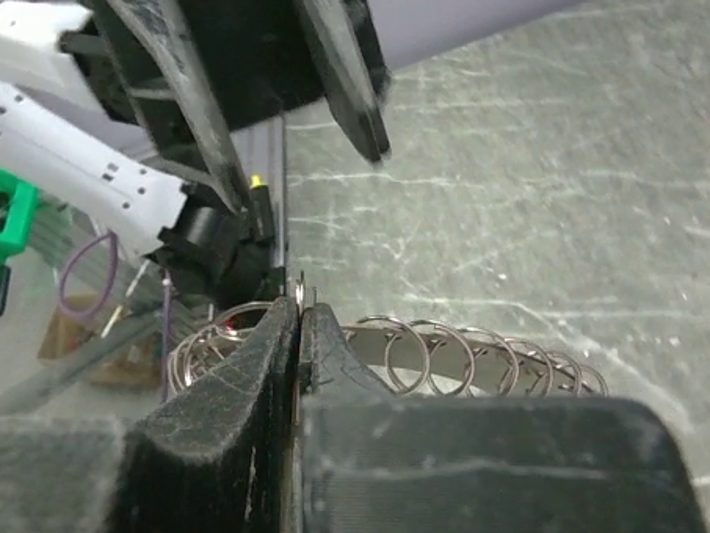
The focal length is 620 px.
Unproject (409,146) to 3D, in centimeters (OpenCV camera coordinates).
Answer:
(6.0, -13.2, 67.5)

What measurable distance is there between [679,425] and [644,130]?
27.2cm

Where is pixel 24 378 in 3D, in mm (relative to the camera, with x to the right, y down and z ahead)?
(-397, 134, 725)

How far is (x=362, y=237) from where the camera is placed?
638 mm

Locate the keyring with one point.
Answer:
(472, 364)

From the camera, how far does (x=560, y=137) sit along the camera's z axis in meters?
0.609

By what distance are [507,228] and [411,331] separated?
0.443 ft

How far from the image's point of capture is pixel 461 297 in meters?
0.565

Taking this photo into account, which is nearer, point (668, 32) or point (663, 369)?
point (663, 369)

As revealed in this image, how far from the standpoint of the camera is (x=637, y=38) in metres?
0.632

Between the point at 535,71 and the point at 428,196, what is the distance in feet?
0.605

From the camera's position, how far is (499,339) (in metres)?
0.526

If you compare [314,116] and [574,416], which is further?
[314,116]

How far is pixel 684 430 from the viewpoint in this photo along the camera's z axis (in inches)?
17.75

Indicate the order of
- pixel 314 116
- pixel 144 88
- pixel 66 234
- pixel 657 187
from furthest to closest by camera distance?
pixel 66 234 → pixel 314 116 → pixel 657 187 → pixel 144 88

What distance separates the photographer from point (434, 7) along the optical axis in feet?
2.332

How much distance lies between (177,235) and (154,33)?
38.8cm

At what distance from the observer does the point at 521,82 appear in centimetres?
66.0
